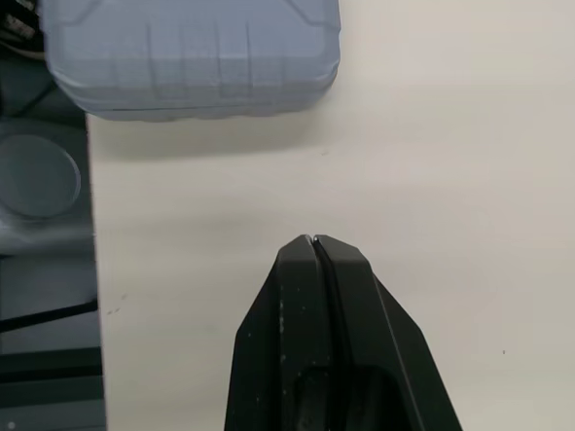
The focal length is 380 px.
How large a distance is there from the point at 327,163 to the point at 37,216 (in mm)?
206

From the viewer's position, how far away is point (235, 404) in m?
0.056

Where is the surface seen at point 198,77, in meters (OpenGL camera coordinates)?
(-0.033, 0.052, -0.142)

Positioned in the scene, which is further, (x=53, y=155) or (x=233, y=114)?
(x=53, y=155)

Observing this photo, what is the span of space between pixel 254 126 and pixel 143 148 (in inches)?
2.10

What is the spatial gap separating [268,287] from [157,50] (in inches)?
4.07

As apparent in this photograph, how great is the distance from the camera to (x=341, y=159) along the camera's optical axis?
19.2 cm

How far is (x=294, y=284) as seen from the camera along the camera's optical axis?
0.068 meters

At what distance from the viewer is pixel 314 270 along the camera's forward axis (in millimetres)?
73

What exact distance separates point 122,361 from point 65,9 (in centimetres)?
14.8

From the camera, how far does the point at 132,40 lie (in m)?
0.131

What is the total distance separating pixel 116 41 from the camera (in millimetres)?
130

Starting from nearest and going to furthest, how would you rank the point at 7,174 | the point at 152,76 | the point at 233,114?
the point at 152,76 → the point at 233,114 → the point at 7,174

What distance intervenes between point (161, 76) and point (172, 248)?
0.081 m

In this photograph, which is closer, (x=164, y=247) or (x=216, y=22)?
(x=216, y=22)

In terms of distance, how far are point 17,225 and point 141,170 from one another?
0.445ft

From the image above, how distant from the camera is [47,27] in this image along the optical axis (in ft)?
0.426

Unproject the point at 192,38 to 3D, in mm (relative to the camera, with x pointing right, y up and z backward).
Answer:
(-34, 64, -136)

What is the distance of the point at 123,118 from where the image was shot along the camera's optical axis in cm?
16.5

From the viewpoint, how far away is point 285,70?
152 millimetres

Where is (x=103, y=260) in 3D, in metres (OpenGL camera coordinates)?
(-0.088, -0.021, -0.180)

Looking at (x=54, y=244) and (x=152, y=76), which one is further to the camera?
(x=54, y=244)

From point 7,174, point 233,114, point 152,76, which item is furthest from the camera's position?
point 7,174
